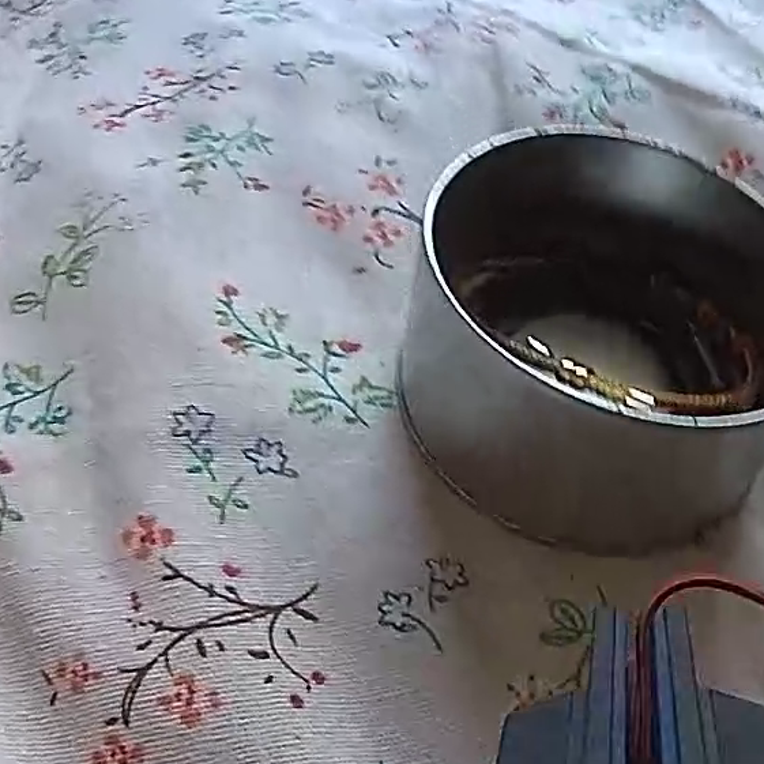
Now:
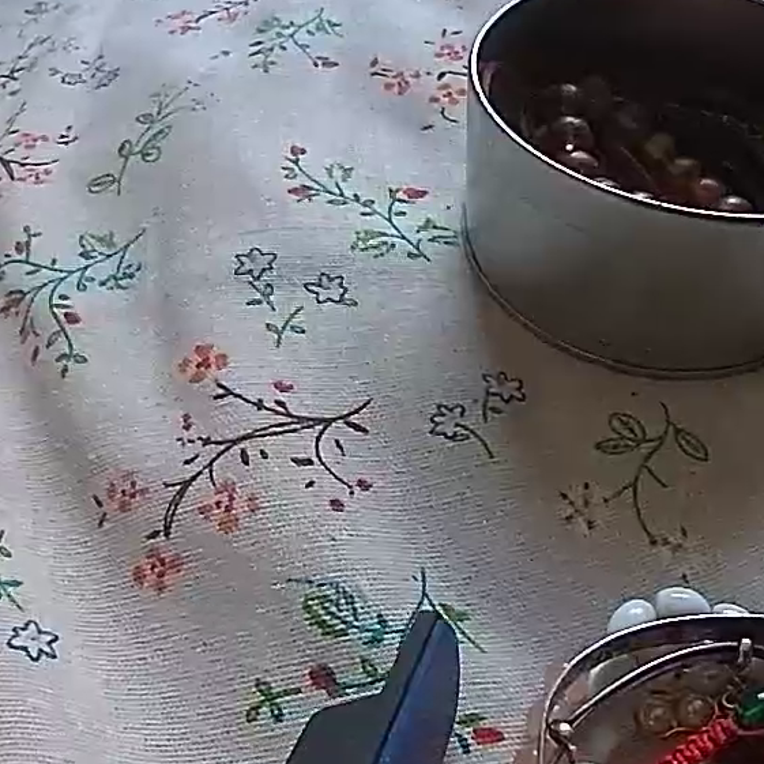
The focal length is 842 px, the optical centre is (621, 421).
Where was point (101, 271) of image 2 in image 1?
[29, 411]
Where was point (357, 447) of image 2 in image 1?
[309, 638]
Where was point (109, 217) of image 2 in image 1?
[34, 346]
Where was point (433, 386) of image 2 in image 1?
[378, 570]
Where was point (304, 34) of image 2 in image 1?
[235, 150]
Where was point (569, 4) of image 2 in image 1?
[518, 166]
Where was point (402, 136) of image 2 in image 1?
[335, 280]
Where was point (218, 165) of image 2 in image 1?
[149, 301]
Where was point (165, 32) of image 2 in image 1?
[89, 124]
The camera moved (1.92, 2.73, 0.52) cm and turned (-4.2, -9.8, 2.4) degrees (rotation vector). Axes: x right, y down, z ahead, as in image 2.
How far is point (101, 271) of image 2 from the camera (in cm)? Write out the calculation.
In image 1: (29, 411)
Lens distortion: too large to triangulate
Depth ≈ 17.7 cm
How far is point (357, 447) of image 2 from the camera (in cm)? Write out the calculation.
In image 1: (309, 638)
Lens distortion: too large to triangulate
Depth ≈ 15.8 cm
